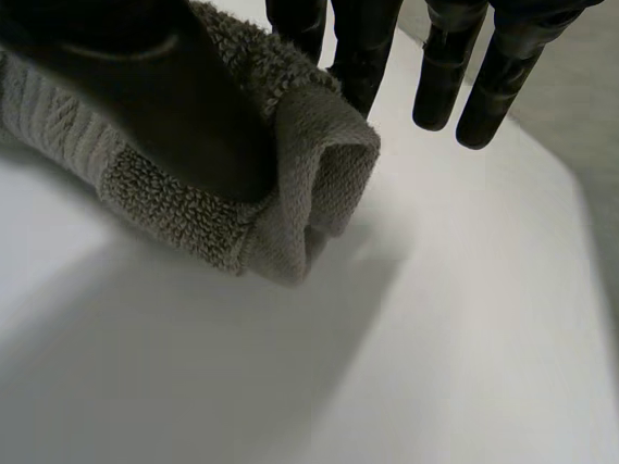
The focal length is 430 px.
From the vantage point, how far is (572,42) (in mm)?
542

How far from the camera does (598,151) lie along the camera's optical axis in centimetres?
58.4

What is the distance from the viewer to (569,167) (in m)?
0.609

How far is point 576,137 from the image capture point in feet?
1.930

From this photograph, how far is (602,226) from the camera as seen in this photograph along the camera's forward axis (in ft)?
2.045

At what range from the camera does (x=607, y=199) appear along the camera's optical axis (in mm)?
606

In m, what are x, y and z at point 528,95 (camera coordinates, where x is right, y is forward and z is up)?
(0.300, 0.588, 0.188)

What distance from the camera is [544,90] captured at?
0.579 m

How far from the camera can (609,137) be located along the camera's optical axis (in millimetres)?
572

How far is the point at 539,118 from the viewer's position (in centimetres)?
59.6

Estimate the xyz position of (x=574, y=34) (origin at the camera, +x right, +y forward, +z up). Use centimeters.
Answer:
(33.2, 53.7, 24.8)
